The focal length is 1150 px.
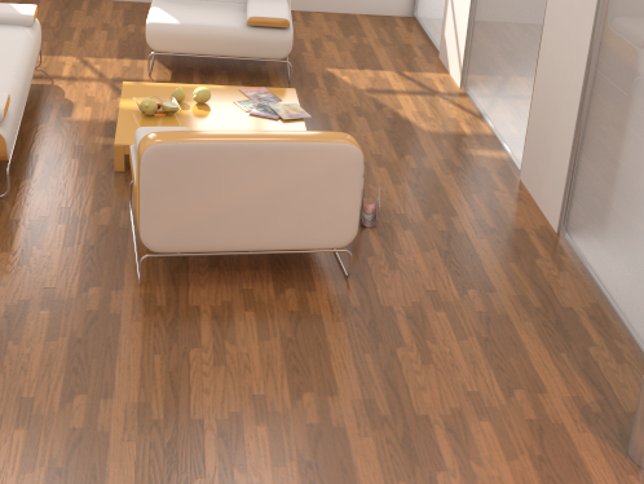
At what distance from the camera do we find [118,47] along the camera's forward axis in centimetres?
786

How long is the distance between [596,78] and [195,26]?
296 centimetres

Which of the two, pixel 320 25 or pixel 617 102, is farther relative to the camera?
pixel 320 25

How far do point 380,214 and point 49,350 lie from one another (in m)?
1.94

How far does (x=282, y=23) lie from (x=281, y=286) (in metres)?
2.80

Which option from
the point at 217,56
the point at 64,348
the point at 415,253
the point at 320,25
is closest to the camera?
the point at 64,348

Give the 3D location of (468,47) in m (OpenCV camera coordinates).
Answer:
(0.96, -1.28, 7.47)

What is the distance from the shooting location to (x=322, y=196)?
478 centimetres

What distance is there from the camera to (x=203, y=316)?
465cm

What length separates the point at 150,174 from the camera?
4591 mm

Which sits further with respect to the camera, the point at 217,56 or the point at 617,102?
the point at 217,56

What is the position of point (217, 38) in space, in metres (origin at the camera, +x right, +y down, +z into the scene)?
(-0.65, -1.27, 7.24)

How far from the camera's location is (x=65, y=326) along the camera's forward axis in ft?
14.8

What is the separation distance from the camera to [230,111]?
6413mm

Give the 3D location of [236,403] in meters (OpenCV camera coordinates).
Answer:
(-0.30, 0.57, 4.11)

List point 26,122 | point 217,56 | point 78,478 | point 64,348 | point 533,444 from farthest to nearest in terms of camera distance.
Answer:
point 217,56 > point 26,122 > point 64,348 > point 533,444 > point 78,478

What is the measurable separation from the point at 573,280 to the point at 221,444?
6.66ft

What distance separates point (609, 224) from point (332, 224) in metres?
1.23

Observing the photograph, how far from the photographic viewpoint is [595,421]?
4142mm

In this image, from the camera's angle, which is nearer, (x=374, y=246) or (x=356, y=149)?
(x=356, y=149)

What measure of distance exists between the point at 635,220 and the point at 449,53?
11.5 feet

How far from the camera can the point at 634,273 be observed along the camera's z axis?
15.4ft

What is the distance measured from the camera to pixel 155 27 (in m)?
7.21
